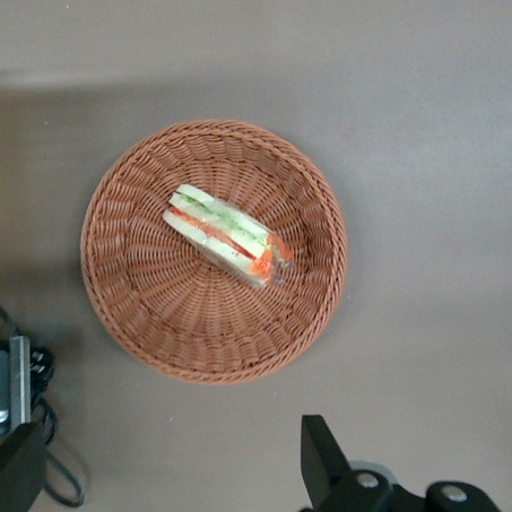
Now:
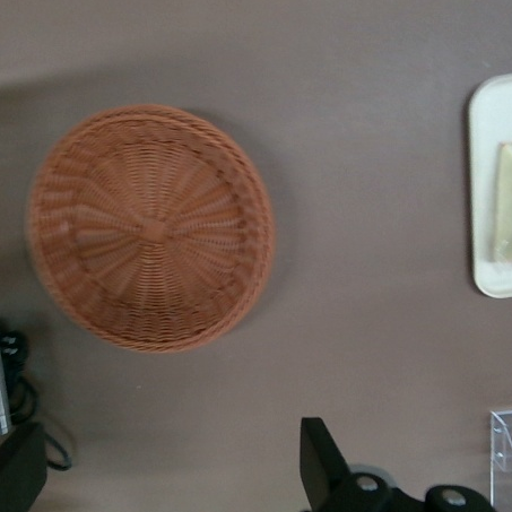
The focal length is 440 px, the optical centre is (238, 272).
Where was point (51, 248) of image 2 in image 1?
[102, 260]
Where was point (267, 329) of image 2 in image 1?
[316, 367]
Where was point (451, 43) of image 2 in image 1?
out of view
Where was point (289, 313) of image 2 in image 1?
[342, 353]
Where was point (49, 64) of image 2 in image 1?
[124, 70]
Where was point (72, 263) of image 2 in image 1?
[121, 279]
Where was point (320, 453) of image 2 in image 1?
on the gripper
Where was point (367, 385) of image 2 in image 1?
[415, 437]
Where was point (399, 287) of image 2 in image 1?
[458, 335]
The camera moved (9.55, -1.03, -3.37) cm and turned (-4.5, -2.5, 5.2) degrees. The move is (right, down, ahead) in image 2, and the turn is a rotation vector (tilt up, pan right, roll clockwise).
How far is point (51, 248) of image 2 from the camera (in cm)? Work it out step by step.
Match in image 1: (102, 260)
Lens distortion: small
With the camera's turn undone = (102, 260) rotated by (4.5, 2.5, -5.2) degrees = (120, 237)
Shift in x = 120 - 51 = 69 px
Pixels from centre = 120 - 238 = -118 px
Depth = (focal length * move right - pixels from centre * move ahead) / shift = (440 * 9.55 - (-118) * (-3.37)) / 69 = (4202 - 397.66) / 69 = 3804.34 / 69 = 55.1 cm
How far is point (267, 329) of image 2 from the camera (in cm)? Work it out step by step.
Match in image 1: (316, 367)
Lens distortion: small
With the camera's turn undone = (316, 367) rotated by (4.5, 2.5, -5.2) degrees = (342, 324)
Shift in x = 342 - 267 = 75 px
Pixels from centre = 342 - 238 = 104 px
Depth = (focal length * move right - pixels from centre * move ahead) / shift = (440 * 9.55 - 104 * (-3.37)) / 75 = (4202 - (-350.48)) / 75 = 4552.48 / 75 = 60.7 cm
